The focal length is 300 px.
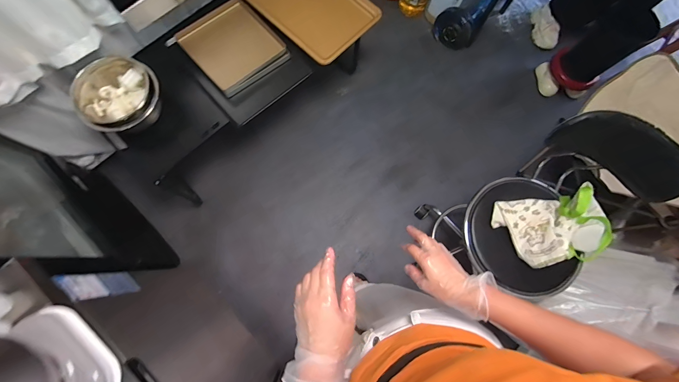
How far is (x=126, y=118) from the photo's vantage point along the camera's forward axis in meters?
0.996

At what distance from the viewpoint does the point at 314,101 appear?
1.609m

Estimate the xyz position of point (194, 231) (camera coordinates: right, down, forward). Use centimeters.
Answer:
(-67.9, 19.1, 138.9)

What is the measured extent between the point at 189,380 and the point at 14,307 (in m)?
0.361

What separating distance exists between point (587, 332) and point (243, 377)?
2.718ft

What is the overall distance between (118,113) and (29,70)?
23.2 cm

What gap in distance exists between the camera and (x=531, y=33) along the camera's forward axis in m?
1.998

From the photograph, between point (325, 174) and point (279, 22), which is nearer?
point (279, 22)

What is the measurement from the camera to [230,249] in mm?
1430

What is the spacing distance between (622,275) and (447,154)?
0.882 meters

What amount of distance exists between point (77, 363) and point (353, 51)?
5.495ft

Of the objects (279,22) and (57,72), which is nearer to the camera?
(57,72)

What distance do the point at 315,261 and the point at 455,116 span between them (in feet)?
3.724

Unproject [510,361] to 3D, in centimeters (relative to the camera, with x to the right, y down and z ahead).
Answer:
(15.2, 15.2, 26.5)

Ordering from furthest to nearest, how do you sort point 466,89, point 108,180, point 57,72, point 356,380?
1. point 466,89
2. point 108,180
3. point 57,72
4. point 356,380

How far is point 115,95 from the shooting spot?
1010 mm

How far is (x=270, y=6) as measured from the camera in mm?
1204

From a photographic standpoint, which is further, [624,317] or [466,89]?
[466,89]

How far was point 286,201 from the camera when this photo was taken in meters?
1.471

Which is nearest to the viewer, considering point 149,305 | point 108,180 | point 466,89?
point 149,305

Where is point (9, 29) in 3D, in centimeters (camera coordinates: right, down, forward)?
(-86.6, -42.3, 78.2)

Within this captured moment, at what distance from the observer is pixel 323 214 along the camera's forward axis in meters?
1.483

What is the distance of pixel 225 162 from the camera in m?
1.375
